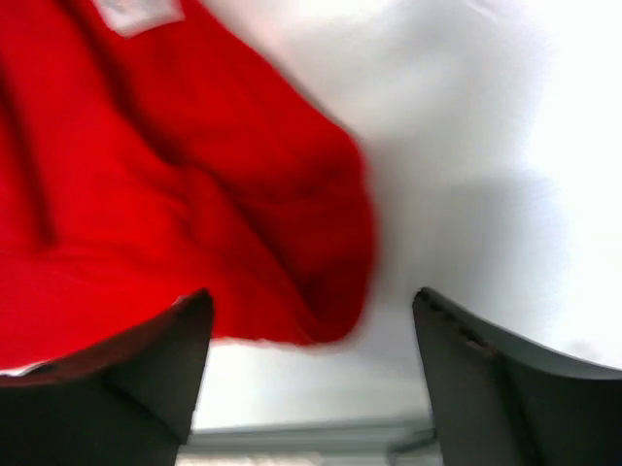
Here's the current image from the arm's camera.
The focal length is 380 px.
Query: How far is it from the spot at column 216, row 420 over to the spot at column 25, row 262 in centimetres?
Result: 14.8
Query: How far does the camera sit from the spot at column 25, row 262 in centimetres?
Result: 18.0
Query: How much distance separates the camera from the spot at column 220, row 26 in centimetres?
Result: 11.8
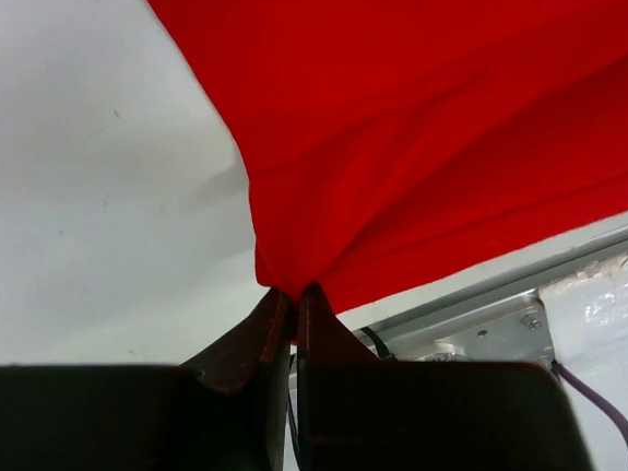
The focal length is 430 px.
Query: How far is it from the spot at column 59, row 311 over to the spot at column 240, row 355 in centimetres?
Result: 20.5
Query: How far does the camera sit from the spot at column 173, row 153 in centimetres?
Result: 18.0
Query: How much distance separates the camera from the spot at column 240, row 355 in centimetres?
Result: 8.4
